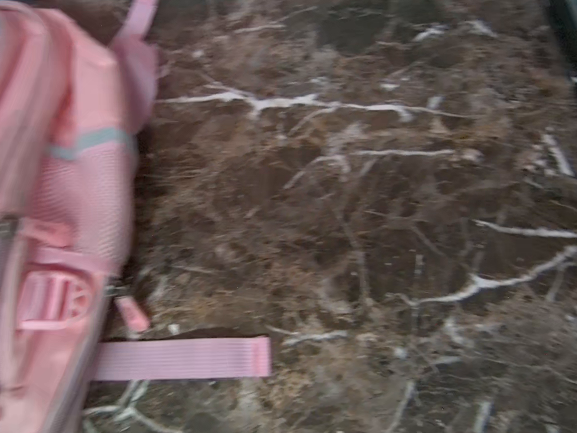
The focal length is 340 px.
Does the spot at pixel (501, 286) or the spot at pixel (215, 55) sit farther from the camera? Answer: The spot at pixel (215, 55).
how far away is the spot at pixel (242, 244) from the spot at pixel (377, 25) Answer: 0.238 meters.
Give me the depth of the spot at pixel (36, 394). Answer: 0.193 meters.
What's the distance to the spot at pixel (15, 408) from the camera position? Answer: 0.188 meters.
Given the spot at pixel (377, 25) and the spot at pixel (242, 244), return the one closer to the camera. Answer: The spot at pixel (242, 244).
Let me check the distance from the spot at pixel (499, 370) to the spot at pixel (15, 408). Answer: 0.310 meters.
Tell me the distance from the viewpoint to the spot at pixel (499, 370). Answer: 0.224 meters.
